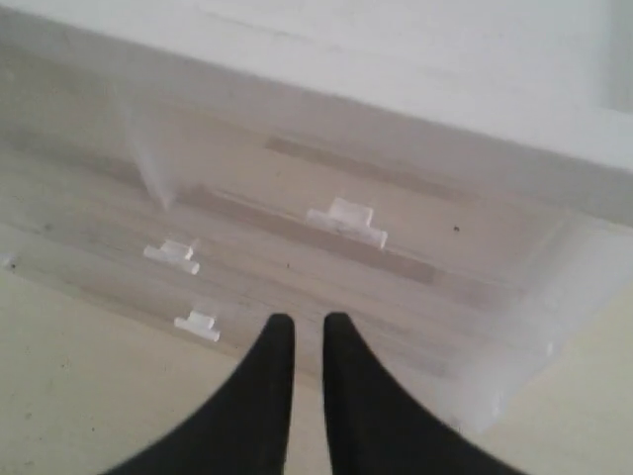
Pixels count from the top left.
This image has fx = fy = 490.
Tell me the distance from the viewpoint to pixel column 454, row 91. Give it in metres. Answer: That's 0.136 metres.
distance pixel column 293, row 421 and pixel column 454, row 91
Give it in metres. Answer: 0.253 metres
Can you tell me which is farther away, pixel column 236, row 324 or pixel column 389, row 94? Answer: Pixel column 236, row 324 is the farther one.
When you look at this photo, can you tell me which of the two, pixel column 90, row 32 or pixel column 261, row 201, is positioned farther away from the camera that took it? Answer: Farther: pixel column 261, row 201
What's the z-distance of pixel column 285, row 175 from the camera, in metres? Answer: 0.193 metres or so.
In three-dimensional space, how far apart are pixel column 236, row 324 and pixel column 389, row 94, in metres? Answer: ~0.222 metres
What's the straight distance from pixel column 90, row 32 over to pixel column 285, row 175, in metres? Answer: Estimated: 0.082 metres.
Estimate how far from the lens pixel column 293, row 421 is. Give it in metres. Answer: Roughly 0.318 metres from the viewpoint.
